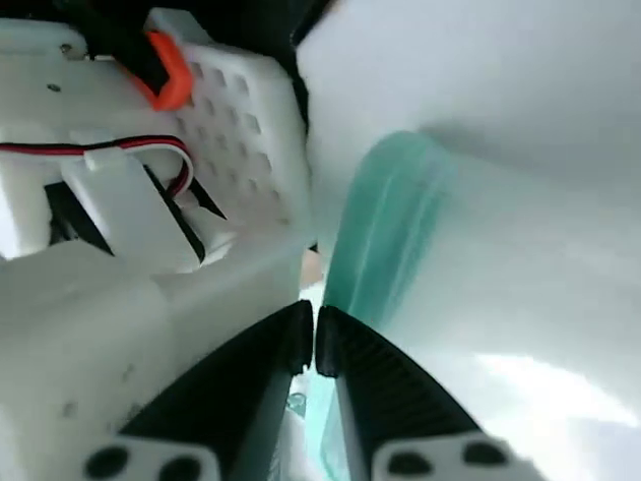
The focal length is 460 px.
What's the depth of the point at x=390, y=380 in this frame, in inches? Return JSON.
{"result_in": 3.8}
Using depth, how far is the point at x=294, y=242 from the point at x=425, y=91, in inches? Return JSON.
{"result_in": 2.6}
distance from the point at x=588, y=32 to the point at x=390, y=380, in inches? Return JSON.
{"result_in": 3.4}
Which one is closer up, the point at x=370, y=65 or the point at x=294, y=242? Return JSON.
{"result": "point at x=370, y=65"}
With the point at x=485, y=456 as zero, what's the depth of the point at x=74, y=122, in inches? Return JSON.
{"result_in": 2.9}
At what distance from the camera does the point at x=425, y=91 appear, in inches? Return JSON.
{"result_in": 4.8}
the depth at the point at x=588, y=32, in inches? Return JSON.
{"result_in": 3.9}
